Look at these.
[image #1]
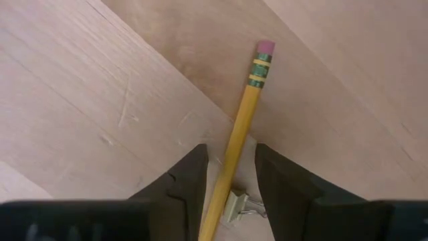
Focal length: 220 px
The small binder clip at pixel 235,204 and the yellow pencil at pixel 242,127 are 3.6 centimetres apart.
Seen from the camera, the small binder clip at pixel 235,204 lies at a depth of 10.0 centimetres.
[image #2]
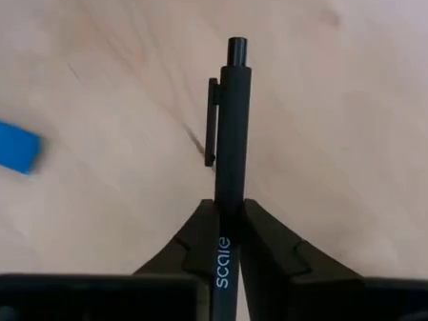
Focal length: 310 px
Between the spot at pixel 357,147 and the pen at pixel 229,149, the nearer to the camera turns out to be the pen at pixel 229,149.
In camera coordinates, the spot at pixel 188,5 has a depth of 14.9 centimetres.
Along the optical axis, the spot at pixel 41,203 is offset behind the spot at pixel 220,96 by 4.7 centimetres.
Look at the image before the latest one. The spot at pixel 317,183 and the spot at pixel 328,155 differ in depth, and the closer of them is the spot at pixel 317,183.
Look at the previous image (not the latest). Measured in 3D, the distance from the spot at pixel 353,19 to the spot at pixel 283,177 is 6.7 centimetres.
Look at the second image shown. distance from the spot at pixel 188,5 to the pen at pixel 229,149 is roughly 8.7 centimetres
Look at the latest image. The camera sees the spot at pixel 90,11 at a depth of 14.9 centimetres.
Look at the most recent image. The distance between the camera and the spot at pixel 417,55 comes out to 14.9 centimetres.
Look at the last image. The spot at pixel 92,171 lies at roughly 15.1 centimetres from the camera.
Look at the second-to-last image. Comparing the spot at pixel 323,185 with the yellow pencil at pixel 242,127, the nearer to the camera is the spot at pixel 323,185.
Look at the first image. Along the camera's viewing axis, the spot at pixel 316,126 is 9.5 centimetres out.
